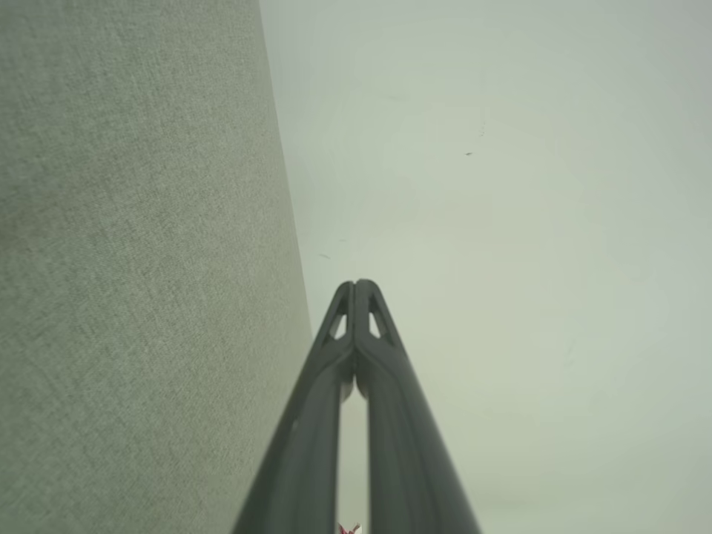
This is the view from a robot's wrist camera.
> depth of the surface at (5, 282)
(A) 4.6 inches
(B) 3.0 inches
A
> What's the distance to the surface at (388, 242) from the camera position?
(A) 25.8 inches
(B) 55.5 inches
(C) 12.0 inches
A
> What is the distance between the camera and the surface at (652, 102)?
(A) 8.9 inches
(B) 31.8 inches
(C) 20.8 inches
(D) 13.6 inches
C
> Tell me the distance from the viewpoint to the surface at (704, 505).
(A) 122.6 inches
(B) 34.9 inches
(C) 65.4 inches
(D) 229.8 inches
B
